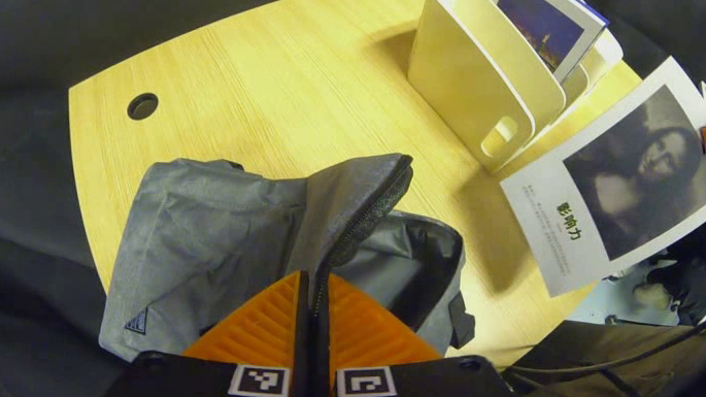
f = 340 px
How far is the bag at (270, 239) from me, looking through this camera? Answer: 36.5 cm
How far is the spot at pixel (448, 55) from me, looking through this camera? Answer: 38.4 cm
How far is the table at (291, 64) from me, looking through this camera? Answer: 49.2 cm
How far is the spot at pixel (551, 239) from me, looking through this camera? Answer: 29.3 cm
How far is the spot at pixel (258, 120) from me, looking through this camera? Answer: 45.0 cm
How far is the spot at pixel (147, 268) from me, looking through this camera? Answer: 32.3 cm
